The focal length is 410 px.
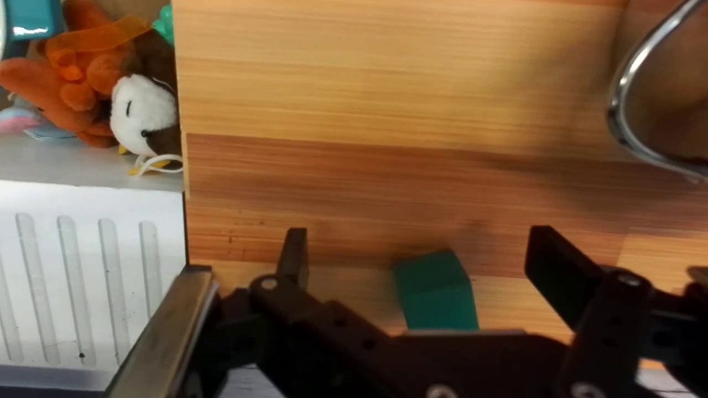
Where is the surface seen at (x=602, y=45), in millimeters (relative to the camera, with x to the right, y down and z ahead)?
(99, -61, 161)

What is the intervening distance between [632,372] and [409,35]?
5.22 inches

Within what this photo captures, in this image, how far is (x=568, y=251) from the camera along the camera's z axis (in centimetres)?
13.5

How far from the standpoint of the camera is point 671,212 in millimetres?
185

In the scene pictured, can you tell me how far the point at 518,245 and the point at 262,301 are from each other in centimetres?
13.3

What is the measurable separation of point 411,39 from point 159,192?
13.0 cm

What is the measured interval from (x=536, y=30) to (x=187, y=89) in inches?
5.58

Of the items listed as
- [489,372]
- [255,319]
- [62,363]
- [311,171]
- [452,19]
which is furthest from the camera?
[62,363]

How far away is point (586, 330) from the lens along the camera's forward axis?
87mm

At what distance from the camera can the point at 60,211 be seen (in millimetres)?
191

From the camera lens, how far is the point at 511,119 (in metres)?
0.171

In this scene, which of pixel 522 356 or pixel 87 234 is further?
pixel 87 234

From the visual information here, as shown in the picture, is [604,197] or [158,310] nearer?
[158,310]

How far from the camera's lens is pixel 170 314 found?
9.9 centimetres

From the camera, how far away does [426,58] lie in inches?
6.42

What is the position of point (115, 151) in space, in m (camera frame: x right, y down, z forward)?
(-0.126, -0.025, 0.216)

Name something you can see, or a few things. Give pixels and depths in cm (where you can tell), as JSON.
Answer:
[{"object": "cube", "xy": [437, 293], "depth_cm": 16.7}, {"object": "pot handle", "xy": [622, 99]}]

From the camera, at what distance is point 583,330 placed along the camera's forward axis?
0.087 meters
